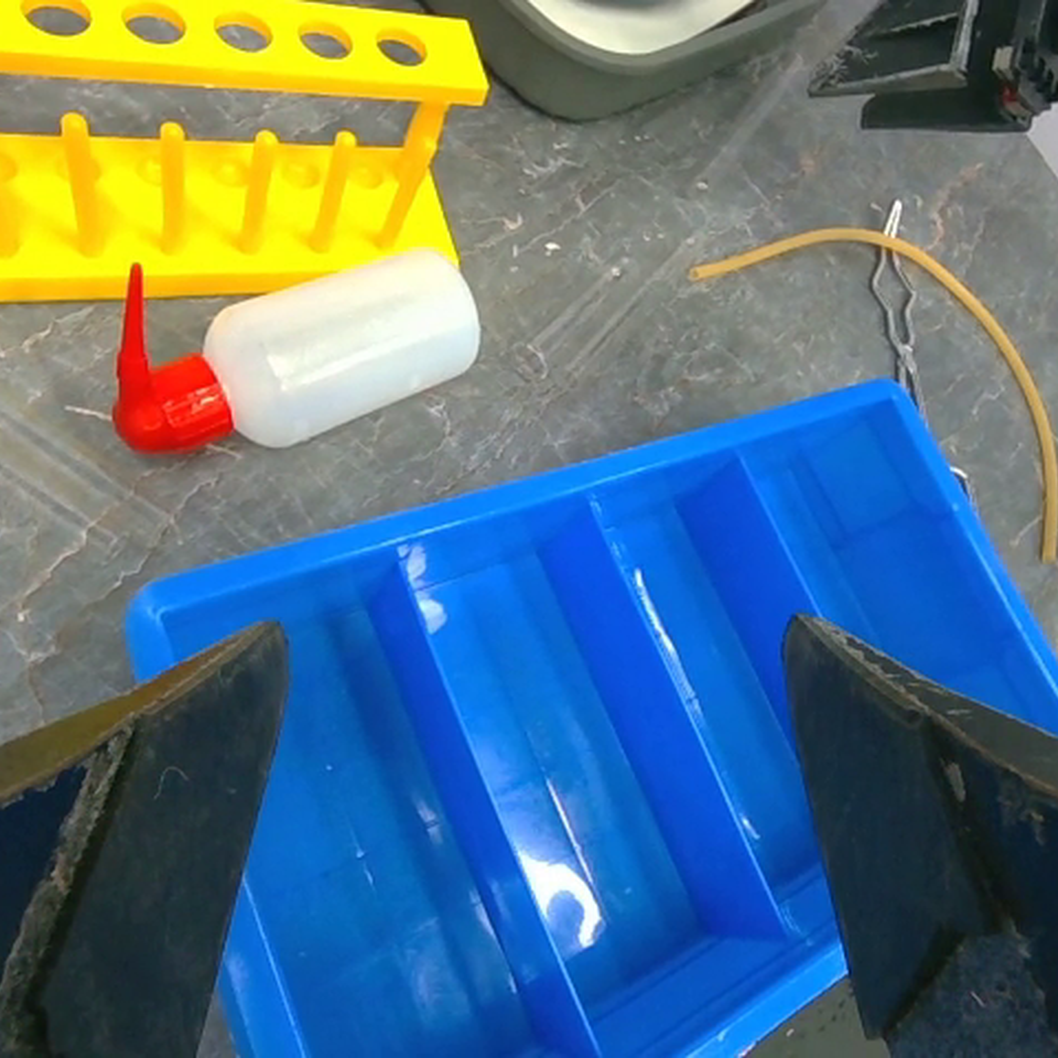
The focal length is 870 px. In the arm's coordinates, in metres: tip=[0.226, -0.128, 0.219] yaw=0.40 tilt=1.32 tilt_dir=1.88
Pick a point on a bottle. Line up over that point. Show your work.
Bottle: pixel (322, 347)
Where the gripper would land: (352, 793)
Error right in the image ≈ -0.034 m
Error up in the image ≈ 0.161 m
Image right, in the arm's axes = (cos(yaw), sin(yaw)) = (cos(0.40), sin(0.40)) = (0.921, 0.389)
Image up, in the arm's axes = (-sin(yaw), cos(yaw)) = (-0.389, 0.921)
Move = error right × image right + error up × image up = -0.034 × (0.921, 0.389) + 0.161 × (-0.389, 0.921) = (-0.094, 0.135) m
Goal = tip + move = (0.226, -0.128) + (-0.094, 0.135) = (0.132, 0.007) m
Length of the move = √((-0.094)² + 0.135²) = 0.165 m
Already lined up (within 0.02 m)? 0.165 ≥ 0.02, so no
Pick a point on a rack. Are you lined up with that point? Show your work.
Rack: pixel (173, 199)
Where the gripper would land: (352, 793)
Error right in the image ≈ -0.099 m
Error up in the image ≈ 0.216 m
Image right, in the arm's axes = (cos(yaw), sin(yaw)) = (cos(0.40), sin(0.40)) = (0.921, 0.389)
Image up, in the arm's axes = (-sin(yaw), cos(yaw)) = (-0.389, 0.921)
Move = error right × image right + error up × image up = -0.099 × (0.921, 0.389) + 0.216 × (-0.389, 0.921) = (-0.175, 0.160) m
Goal = tip + move = (0.226, -0.128) + (-0.175, 0.160) = (0.051, 0.032) m
Length of the move = √((-0.175)² + 0.160²) = 0.237 m
Lined up (within 0.02 m)? 0.237 ≥ 0.02, so no
